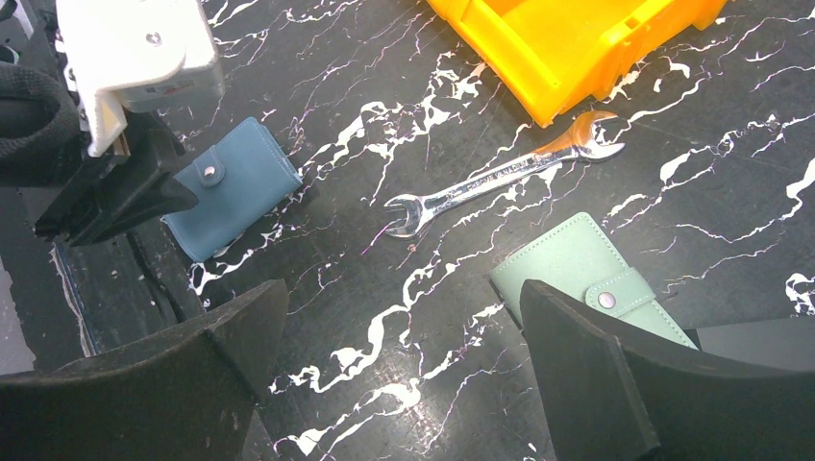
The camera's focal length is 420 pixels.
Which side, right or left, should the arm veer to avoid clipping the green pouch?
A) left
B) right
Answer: A) left
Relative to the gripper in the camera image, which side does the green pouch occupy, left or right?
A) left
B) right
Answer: B) right
